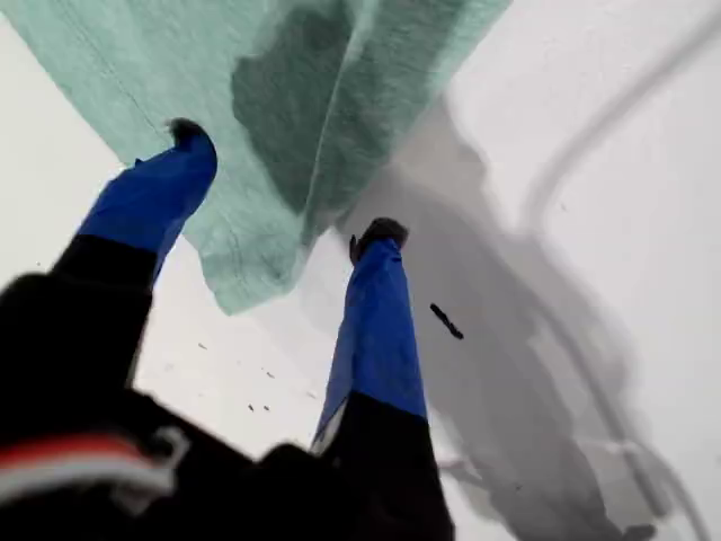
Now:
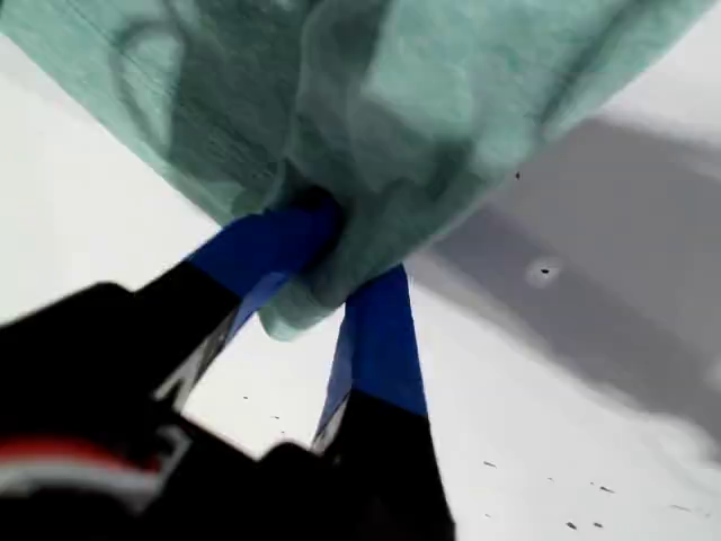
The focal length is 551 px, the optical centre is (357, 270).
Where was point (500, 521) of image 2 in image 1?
[249, 411]
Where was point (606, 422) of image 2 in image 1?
[310, 332]
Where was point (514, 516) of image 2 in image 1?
[257, 408]
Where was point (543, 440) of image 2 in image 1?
[276, 341]
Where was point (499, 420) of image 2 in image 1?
[250, 321]
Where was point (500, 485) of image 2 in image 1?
[249, 378]
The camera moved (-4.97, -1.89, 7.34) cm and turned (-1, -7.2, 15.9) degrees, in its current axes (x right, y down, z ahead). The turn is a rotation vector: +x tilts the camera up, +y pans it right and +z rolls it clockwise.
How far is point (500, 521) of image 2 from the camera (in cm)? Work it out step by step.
Match in image 1: (249, 411)
Lens distortion: small
Corrected for the turn = (249, 411) rotated by (1, 7.2, -15.9) degrees = (359, 414)
Parallax in x = 359 − 500 = -141 px
Pixels from centre = 359 − 357 = 2 px
Depth = (focal length × move right − pixels from centre × move ahead) / parallax = (551 × (-4.97) − 2 × 7.34) / (-141) = (-2738.47 − 14.68) / (-141) = -2753.15 / (-141) = 19.5 cm
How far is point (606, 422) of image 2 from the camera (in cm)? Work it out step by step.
Match in image 1: (310, 332)
Lens distortion: small
Corrected for the turn = (310, 332) rotated by (1, 7.2, -15.9) degrees = (396, 323)
Parallax in x = 396 − 606 = -210 px
Pixels from centre = 396 − 357 = 39 px
Depth = (focal length × move right − pixels from centre × move ahead) / parallax = (551 × (-4.97) − 39 × 7.34) / (-210) = (-2738.47 − 286.26) / (-210) = -3024.73 / (-210) = 14.4 cm
